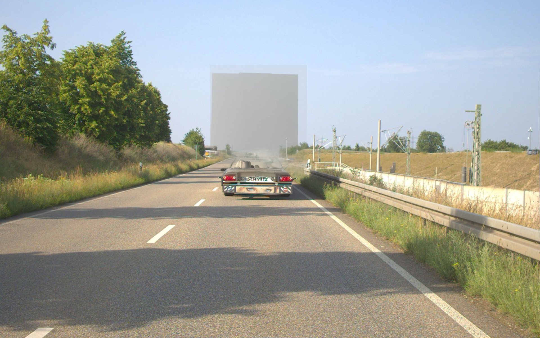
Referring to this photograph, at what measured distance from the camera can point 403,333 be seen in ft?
27.2

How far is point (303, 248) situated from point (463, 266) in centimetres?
505

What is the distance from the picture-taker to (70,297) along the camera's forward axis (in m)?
10.1

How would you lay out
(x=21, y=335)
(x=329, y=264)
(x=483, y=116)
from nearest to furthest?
(x=21, y=335) → (x=329, y=264) → (x=483, y=116)

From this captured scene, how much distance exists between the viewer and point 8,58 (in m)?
48.0

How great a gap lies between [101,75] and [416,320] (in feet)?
176

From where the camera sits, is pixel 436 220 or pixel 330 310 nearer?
pixel 330 310

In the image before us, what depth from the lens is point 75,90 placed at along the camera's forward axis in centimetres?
6039

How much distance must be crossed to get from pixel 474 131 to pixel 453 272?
201 ft

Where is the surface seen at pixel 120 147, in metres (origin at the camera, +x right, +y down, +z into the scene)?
(-11.48, -1.40, 75.02)

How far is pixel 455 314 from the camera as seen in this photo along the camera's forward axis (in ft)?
30.7

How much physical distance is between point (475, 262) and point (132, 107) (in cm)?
5255

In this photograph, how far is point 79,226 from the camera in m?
19.8

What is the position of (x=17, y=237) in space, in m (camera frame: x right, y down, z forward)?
(-4.52, 1.28, 17.39)

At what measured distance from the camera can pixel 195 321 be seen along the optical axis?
8.85 m

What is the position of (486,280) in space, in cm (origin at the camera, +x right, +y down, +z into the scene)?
(237, 124, 1044)

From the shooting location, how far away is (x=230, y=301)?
1004cm

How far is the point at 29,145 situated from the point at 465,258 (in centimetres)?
3614

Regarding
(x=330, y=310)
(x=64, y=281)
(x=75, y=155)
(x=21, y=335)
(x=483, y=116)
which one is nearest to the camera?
(x=21, y=335)

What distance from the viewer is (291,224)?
21.1m

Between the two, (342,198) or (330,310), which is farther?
(342,198)

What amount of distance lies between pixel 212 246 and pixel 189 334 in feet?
25.5

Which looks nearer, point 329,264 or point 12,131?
point 329,264
